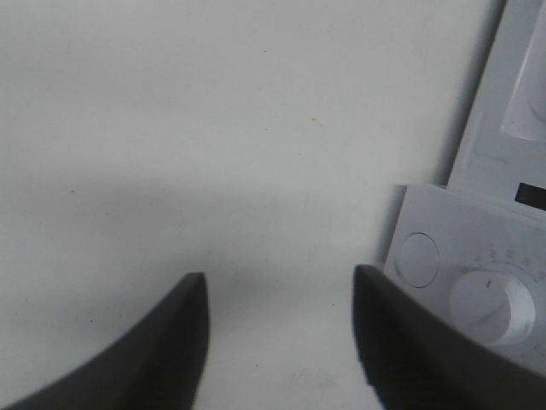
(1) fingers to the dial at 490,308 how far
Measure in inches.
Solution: 5.6
